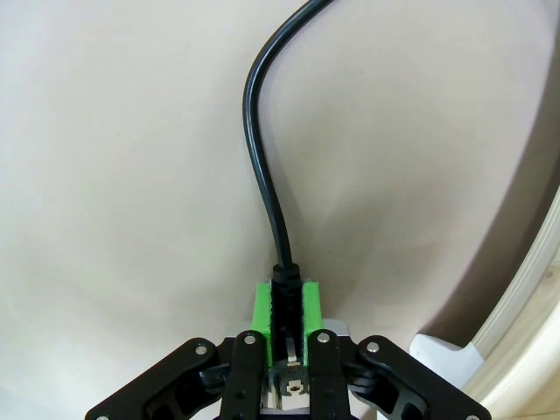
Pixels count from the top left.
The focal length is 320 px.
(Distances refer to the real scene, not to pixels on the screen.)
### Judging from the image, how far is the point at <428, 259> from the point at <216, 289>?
11cm

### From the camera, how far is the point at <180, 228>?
14cm

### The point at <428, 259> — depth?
15cm

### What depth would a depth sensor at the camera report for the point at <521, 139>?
13cm

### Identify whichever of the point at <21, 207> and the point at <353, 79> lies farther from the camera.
the point at <21, 207>

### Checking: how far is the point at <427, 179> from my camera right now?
13cm

